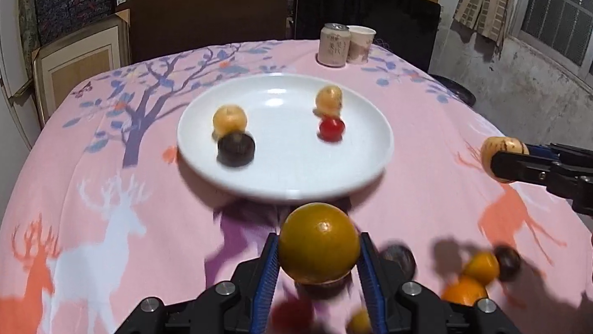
Q1. If a caption for this image read 'the dark fruit at (236, 149) is on the right, the small red fruit at (332, 128) is on the left', would the caption contain an error?
A1. Yes.

Q2. If the dark fruit at (236, 149) and the orange at (319, 243) swapped places, would the dark fruit at (236, 149) end up farther from the camera than it is now?
A2. No.

Q3. If a sonar at the camera pinged, whose echo would come back first, the orange at (319, 243) or the dark fruit at (236, 149)?
A3. The orange.

Q4. Does nudging the small red fruit at (332, 128) on its right side, as the camera sees it, move it closer or farther, relative to the dark fruit at (236, 149)?
A4. Closer.

